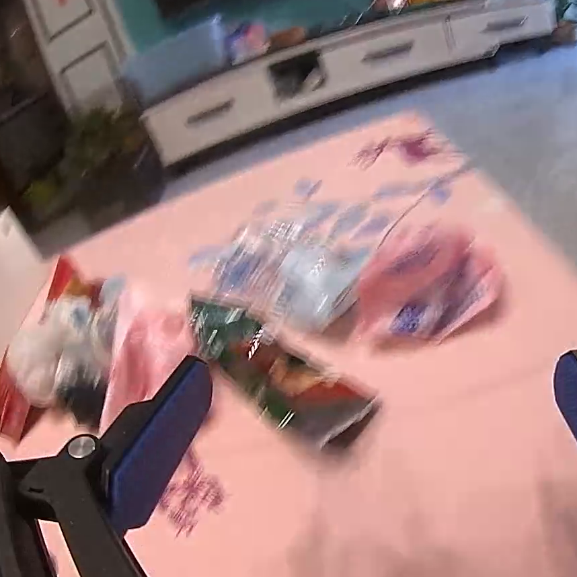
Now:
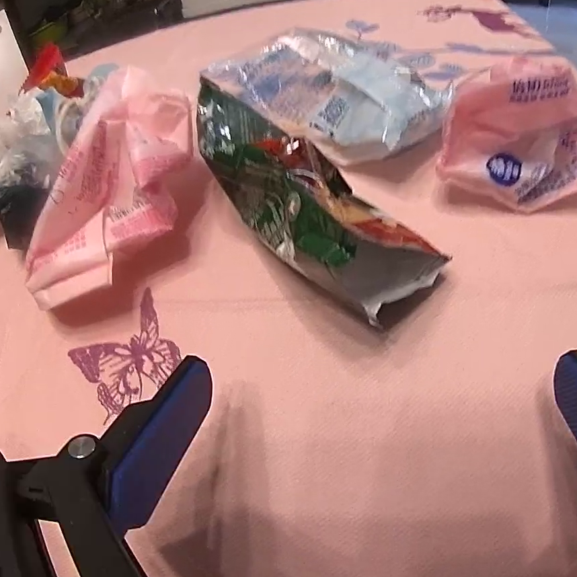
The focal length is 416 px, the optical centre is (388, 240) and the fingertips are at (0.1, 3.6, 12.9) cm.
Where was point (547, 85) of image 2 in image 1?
[420, 254]
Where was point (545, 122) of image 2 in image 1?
[428, 280]
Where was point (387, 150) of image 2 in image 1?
[325, 324]
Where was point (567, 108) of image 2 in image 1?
[440, 266]
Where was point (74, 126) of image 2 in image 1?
[105, 335]
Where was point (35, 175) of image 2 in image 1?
[87, 374]
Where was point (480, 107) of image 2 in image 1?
[377, 284]
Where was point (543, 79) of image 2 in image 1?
[416, 251]
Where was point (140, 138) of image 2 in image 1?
[157, 344]
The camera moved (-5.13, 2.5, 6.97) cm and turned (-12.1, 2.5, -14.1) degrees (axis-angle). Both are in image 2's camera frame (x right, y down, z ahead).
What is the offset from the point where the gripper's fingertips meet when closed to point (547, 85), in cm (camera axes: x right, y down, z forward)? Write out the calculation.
In image 1: (420, 254)
Lens distortion: too large to triangulate
Depth ~ 14.4 cm
Right of the camera ~ 6.1 cm
Down from the camera ~ -6.0 cm
Offset = (right, down, depth) - fingertips = (6.1, -6.0, 14.4) - (0.1, 3.6, 12.9) = (6.0, -9.6, 1.5) cm
Would the fingertips close on that exact spot? no
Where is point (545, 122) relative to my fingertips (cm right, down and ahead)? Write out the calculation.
In image 1: (428, 280)
Lens distortion: too large to triangulate
Depth ~ 15.1 cm
Right of the camera ~ 6.2 cm
Down from the camera ~ -4.7 cm
Offset = (right, down, depth) - fingertips = (6.2, -4.7, 15.1) - (0.1, 3.6, 12.9) = (6.1, -8.3, 2.2) cm
Would the fingertips close on that exact spot? no
